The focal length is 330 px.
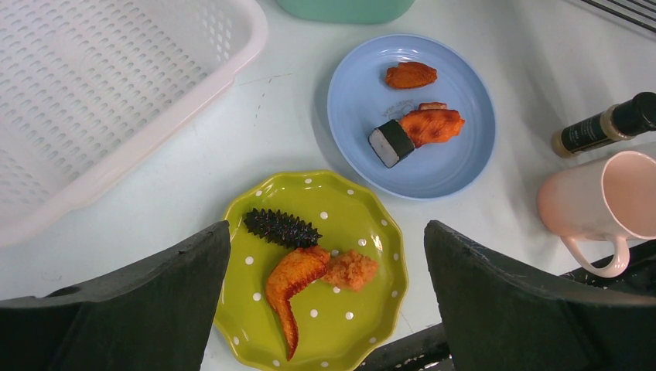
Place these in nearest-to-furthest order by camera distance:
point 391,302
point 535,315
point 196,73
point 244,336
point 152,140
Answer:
1. point 535,315
2. point 152,140
3. point 244,336
4. point 391,302
5. point 196,73

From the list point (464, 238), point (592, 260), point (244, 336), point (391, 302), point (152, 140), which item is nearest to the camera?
point (464, 238)

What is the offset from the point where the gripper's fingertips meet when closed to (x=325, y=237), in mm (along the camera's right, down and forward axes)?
(-4, 33, 188)

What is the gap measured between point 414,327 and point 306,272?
0.138 meters

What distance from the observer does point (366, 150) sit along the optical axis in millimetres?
371

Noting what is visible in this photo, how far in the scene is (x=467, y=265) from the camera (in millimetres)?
102

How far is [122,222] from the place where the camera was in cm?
31.3

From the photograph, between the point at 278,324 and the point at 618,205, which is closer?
the point at 278,324

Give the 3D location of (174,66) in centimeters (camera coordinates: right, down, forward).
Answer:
(-16.5, -12.6, 35.1)

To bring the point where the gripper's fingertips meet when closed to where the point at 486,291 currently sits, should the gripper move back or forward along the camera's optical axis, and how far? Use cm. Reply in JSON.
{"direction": "back", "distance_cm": 5.9}

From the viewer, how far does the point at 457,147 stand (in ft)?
1.284

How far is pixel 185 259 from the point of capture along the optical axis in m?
0.104

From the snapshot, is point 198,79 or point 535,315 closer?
point 535,315

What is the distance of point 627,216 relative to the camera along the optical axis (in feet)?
1.162

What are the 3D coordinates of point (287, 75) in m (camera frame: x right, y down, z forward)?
(-0.049, -0.125, 0.376)

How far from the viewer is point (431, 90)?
0.402m

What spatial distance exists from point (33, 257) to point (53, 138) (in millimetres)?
111

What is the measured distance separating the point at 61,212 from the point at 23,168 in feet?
0.433

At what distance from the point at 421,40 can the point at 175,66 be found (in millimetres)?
280

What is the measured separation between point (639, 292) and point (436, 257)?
17.11 inches

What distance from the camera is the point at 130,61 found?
343 mm

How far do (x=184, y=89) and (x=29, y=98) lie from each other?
0.464ft

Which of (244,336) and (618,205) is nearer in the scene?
(244,336)

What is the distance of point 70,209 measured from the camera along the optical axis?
0.740 feet

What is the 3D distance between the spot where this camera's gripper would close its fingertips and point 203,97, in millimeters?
175

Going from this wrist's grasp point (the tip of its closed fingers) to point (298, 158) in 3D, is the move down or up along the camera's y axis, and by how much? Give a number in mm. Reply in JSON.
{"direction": "up", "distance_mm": 48}

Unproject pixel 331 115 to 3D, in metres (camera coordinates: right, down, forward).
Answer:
(0.001, -0.075, 0.354)
